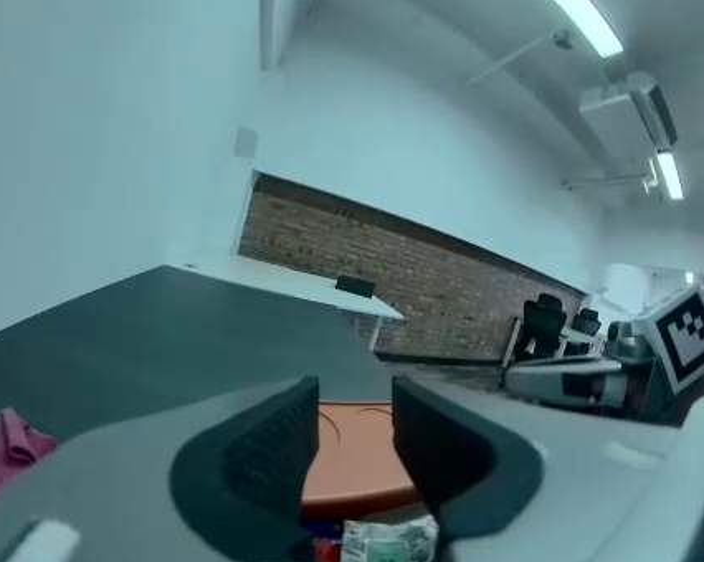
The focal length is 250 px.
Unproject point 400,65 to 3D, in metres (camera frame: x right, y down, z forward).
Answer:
(0.422, -1.836, 1.681)

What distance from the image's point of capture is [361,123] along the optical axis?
1714 millimetres

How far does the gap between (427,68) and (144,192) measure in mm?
2391

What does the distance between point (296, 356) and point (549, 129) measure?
3329 mm

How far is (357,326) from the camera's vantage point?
2.163 meters

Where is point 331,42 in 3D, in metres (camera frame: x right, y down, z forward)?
(-0.167, -1.891, 1.488)

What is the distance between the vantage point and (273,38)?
1.010m

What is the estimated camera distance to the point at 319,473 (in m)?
0.206

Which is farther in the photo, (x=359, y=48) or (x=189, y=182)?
(x=359, y=48)

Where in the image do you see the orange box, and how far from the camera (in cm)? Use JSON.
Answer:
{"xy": [351, 457], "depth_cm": 23.8}

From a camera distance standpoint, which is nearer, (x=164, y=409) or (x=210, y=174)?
(x=164, y=409)

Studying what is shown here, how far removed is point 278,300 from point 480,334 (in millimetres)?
2491

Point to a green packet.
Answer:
(384, 561)

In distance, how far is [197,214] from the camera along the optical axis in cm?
115.8

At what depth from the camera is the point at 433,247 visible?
7.382ft

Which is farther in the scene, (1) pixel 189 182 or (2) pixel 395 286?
(2) pixel 395 286

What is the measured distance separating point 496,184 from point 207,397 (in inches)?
107.87

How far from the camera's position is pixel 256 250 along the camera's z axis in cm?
181.4

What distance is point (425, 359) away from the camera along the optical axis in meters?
2.475
